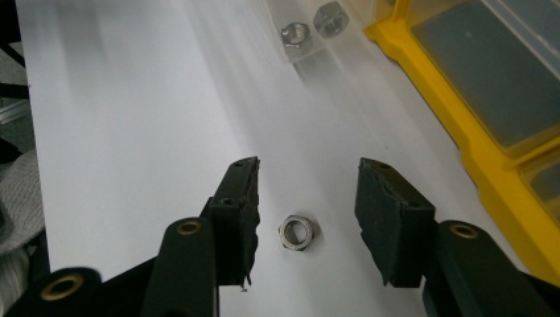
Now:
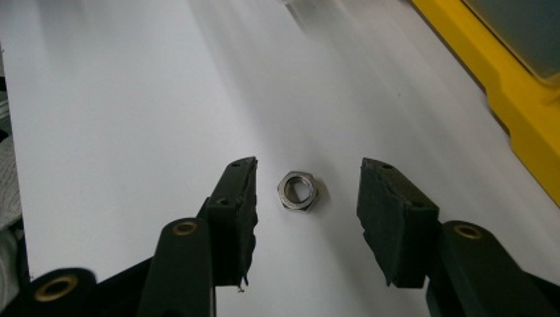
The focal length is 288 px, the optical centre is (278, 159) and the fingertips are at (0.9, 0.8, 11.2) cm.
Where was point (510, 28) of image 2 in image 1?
[478, 103]
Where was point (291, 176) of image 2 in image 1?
[290, 220]
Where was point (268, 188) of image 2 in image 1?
[269, 227]
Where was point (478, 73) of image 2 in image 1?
[454, 135]
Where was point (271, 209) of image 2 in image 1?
[272, 247]
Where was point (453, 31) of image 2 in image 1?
[434, 96]
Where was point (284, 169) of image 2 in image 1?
[284, 213]
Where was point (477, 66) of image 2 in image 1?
[453, 129]
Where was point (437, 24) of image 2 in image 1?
[421, 88]
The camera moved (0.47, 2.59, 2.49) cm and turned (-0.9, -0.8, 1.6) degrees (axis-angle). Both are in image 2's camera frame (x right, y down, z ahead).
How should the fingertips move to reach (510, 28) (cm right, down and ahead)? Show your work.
In image 1: (478, 103)
Lens distortion: small
With the camera's turn undone = (478, 103) rotated by (0.9, 0.8, -1.6) degrees = (483, 92)
Disparity in y = 92 - 28 = 64 px
Pixels from centre = 92 - 159 = -67 px
Depth = (focal length × move down - pixels from centre × move ahead) / disparity = (288 × 2.59 - (-67) × 2.49) / 64 = (745.92 - (-166.83)) / 64 = 912.75 / 64 = 14.3 cm
Right of the camera = (x - centre x) × depth / focal length = (510 - 278) × 14.3 / 288 = 11.5 cm
Down from the camera = (y - centre y) × depth / focal length = (28 - 159) × 14.3 / 288 = -6.5 cm
Offset = (right, down, depth) - fingertips = (11.5, -6.5, 14.3) - (0.9, 0.8, 11.2) = (10.6, -7.3, 3.1) cm
Would the fingertips close on that exact spot? no
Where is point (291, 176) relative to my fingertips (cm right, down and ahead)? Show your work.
In image 1: (290, 220)
Lens distortion: small
With the camera's turn undone = (290, 220) rotated by (0.9, 0.8, -1.6) degrees = (296, 215)
Disparity in y = 215 - 176 = 39 px
Pixels from centre = 215 - 159 = 56 px
Depth = (focal length × move down - pixels from centre × move ahead) / disparity = (288 × 2.59 - 56 × 2.49) / 39 = (745.92 - 139.44) / 39 = 606.48 / 39 = 15.6 cm
Right of the camera = (x - centre x) × depth / focal length = (291 - 278) × 15.6 / 288 = 0.7 cm
Down from the camera = (y - centre y) × depth / focal length = (176 - 159) × 15.6 / 288 = 0.9 cm
Offset = (right, down, depth) - fingertips = (0.7, 0.9, 15.6) - (0.9, 0.8, 11.2) = (-0.2, 0.1, 4.4) cm
Would the fingertips close on that exact spot? no
